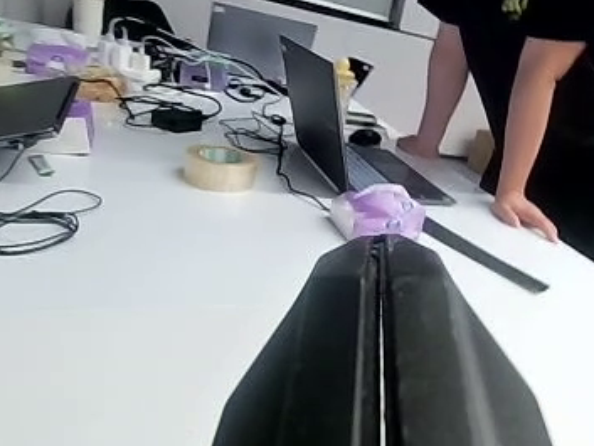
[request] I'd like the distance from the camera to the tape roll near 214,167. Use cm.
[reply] About 77.6 cm from the camera.
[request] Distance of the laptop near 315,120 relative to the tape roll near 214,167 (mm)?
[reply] Looks like 237 mm.
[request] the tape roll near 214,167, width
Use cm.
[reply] About 10.6 cm.
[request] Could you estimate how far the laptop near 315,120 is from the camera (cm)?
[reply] 93.9 cm.
